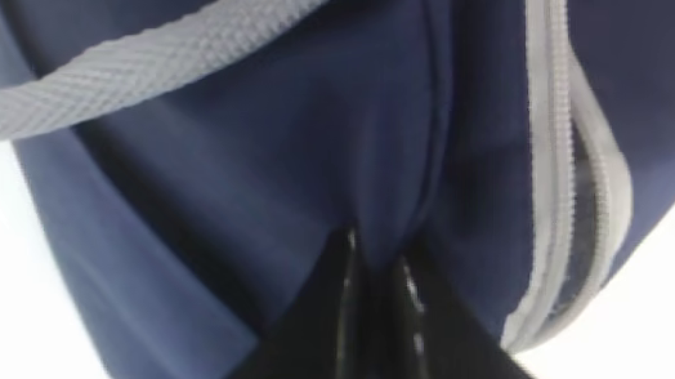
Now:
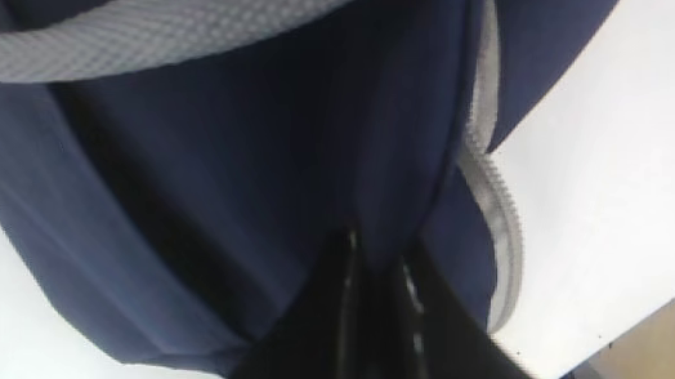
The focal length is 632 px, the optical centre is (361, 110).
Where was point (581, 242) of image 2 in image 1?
[573, 352]
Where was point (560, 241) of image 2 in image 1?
[554, 352]
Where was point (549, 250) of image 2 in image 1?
[543, 361]
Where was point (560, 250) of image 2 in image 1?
[554, 360]
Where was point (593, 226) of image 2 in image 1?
[583, 336]
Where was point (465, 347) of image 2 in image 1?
on the gripper
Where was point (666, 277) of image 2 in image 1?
out of view
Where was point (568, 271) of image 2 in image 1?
out of view
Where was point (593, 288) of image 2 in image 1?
out of view
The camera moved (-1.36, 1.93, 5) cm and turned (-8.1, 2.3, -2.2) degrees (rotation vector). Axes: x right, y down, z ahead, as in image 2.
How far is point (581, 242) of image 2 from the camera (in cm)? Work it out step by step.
Same point in image 1: (573, 352)
Lens distortion: small
With the camera's turn undone = (573, 352) rotated by (8.1, -2.3, 2.2) degrees = (530, 259)
Disparity in x = 530 - 581 = -51 px
Pixels from centre = 530 - 361 = 169 px
Depth = (focal length * move right - pixels from centre * move ahead) / disparity = (632 * (-1.36) - 169 * 5) / (-51) = (-859.52 - 845) / (-51) = -1704.52 / (-51) = 33.4 cm
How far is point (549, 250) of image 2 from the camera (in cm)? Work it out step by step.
Same point in image 1: (543, 361)
Lens distortion: small
With the camera's turn undone = (543, 361) rotated by (8.1, -2.3, 2.2) degrees = (501, 266)
Disparity in x = 501 - 549 = -48 px
Pixels from centre = 501 - 361 = 140 px
Depth = (focal length * move right - pixels from centre * move ahead) / disparity = (632 * (-1.36) - 140 * 5) / (-48) = (-859.52 - 700) / (-48) = -1559.52 / (-48) = 32.5 cm
